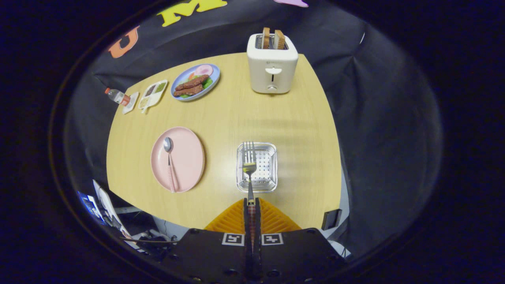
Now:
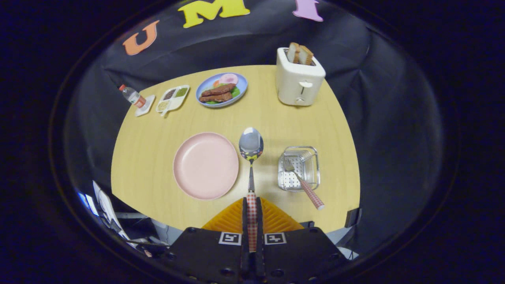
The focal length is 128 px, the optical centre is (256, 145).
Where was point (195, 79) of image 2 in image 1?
[173, 73]
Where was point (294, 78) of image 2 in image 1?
[262, 64]
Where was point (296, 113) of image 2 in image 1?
[269, 101]
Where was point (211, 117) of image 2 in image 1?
[184, 111]
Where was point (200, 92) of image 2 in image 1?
[175, 86]
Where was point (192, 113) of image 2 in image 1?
[168, 108]
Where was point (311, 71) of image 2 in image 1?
[281, 56]
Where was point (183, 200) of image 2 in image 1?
[162, 192]
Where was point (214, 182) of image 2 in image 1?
[185, 176]
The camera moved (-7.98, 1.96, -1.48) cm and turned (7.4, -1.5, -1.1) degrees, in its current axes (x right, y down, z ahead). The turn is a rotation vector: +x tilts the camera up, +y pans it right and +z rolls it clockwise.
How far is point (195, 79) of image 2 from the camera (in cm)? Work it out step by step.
Match in image 1: (173, 73)
Lens distortion: too large to triangulate
Depth ~ 49.8 cm
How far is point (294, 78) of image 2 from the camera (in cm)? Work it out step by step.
Match in image 1: (262, 64)
Lens distortion: too large to triangulate
Depth ~ 27.6 cm
